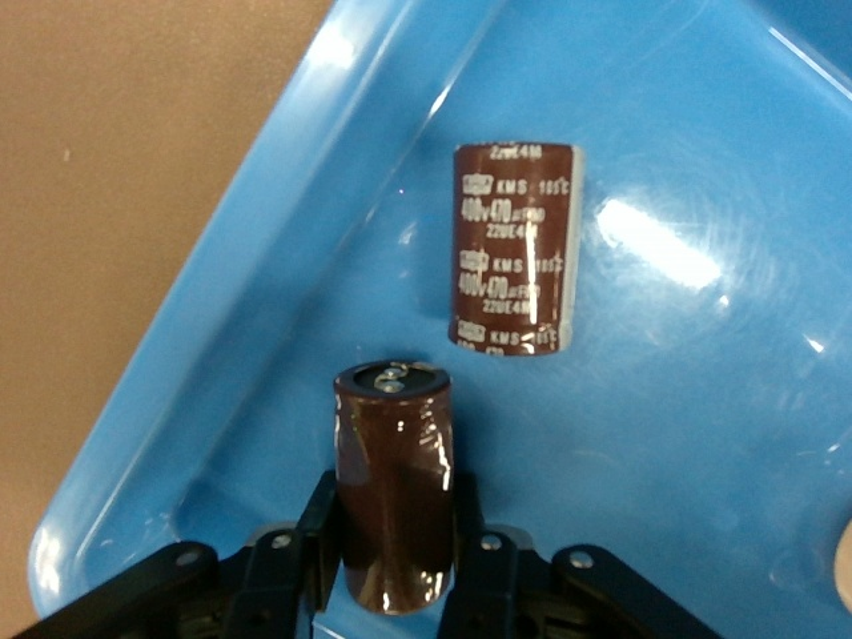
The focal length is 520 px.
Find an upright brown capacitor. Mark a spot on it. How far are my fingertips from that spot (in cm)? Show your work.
Where the fingertips would meet: pixel (397, 520), depth ≈ 16.4 cm
Upright brown capacitor: pixel (393, 446), depth ≈ 12.1 cm
Ahead = object depth - fingertip depth = 12.1 - 16.4 = -4.3 cm
Right of the fingertips ≈ 0.2 cm
Down from the fingertips ≈ -3.4 cm
Distance = sqrt(ahead^2 + right^2 + down^2) = sqrt((-4.3)^2 + 0.2^2 + (-3.4)^2) = 5.5 cm
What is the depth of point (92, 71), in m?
0.131
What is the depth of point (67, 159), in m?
0.136
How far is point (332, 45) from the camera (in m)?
0.099
